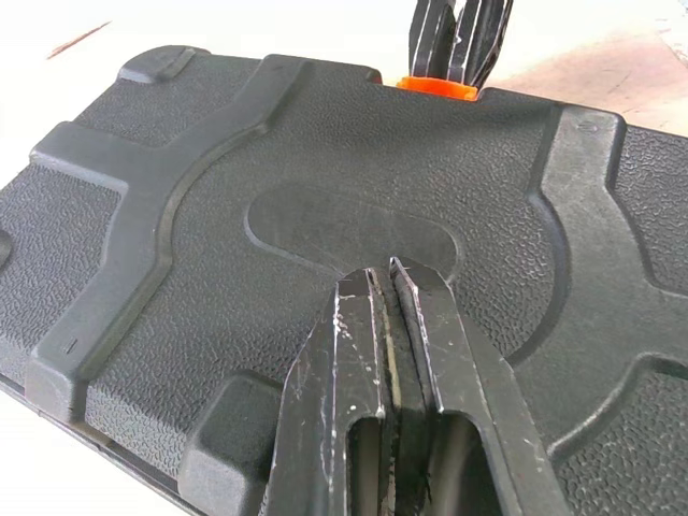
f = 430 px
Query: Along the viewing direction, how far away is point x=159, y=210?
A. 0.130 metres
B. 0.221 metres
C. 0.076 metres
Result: A
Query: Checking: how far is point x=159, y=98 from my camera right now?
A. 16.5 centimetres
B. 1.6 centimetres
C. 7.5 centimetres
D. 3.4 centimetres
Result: A
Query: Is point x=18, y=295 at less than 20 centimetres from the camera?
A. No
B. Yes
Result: B
